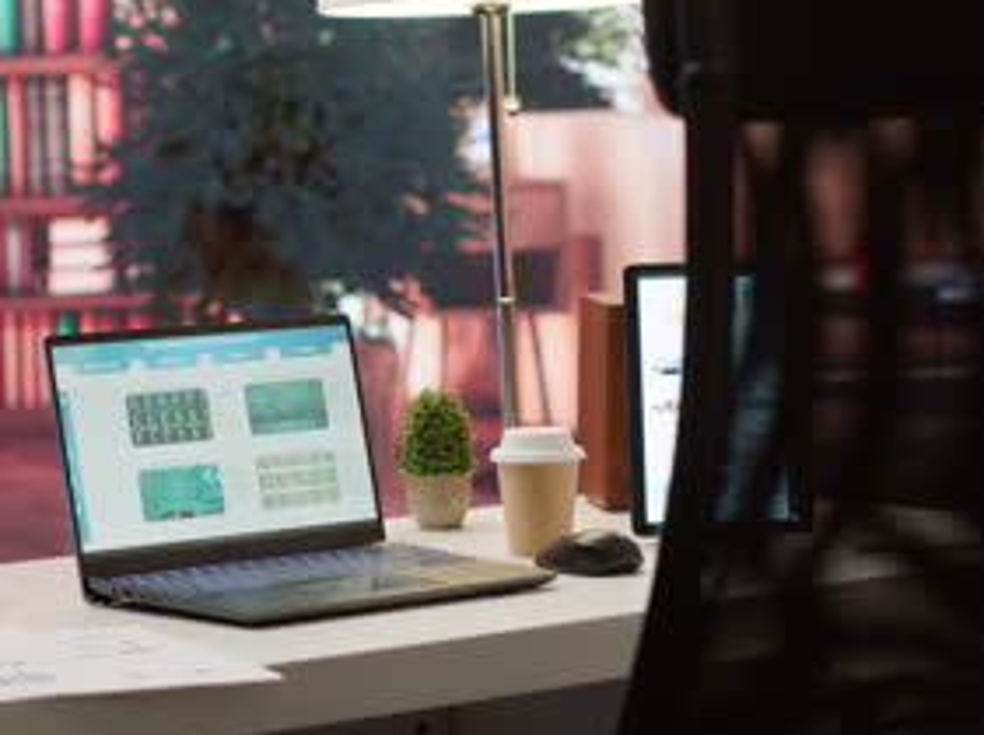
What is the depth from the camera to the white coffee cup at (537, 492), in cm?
225.6
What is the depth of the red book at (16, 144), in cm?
641.4
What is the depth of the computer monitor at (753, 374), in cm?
240.2
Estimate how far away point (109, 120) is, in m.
6.430
